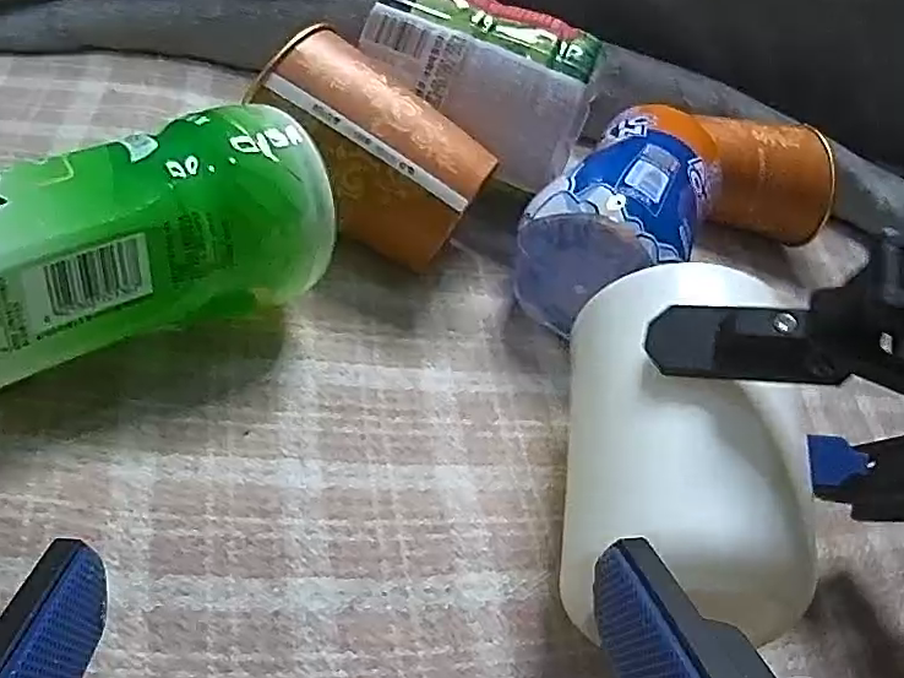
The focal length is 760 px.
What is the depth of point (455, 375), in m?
0.262
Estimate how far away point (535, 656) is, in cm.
19.5
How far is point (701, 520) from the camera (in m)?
0.159
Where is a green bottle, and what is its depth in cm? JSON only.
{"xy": [55, 259], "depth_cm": 17.8}
